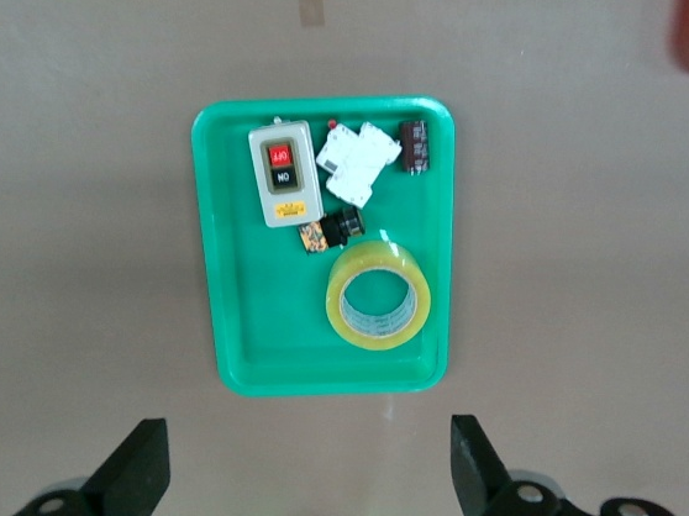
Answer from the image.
the tape, width
I need it in m.
=> Approx. 0.11 m
Tell me if the green tray is wider than 0.2 m. Return a boolean.
=> True
